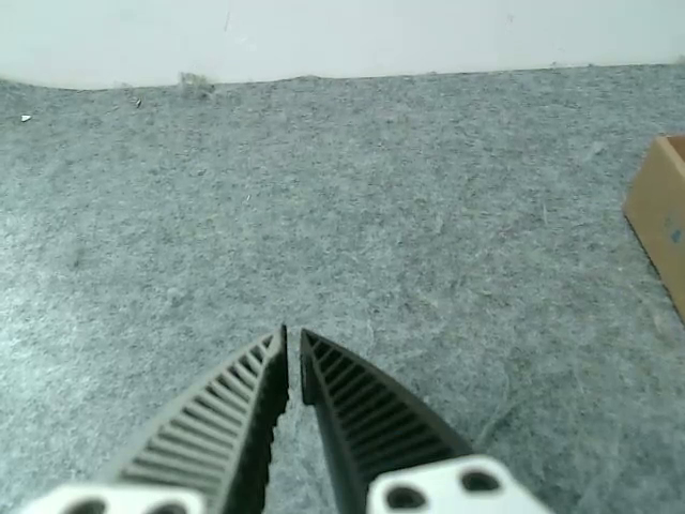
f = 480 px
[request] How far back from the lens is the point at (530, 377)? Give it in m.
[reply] Along the camera's viewing axis, the point at (530, 377) is 0.214 metres out.
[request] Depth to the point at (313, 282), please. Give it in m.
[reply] Relative to the camera, the point at (313, 282) sits at a depth of 0.258 metres.
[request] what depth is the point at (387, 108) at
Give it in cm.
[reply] In this image, the depth of the point at (387, 108) is roughly 36.3 centimetres.
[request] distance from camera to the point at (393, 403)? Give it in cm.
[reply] The depth of the point at (393, 403) is 9.4 centimetres.
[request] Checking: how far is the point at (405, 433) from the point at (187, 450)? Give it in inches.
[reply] The point at (187, 450) lies at a distance from the point at (405, 433) of about 1.5 inches.
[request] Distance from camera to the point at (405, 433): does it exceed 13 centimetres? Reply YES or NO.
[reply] NO
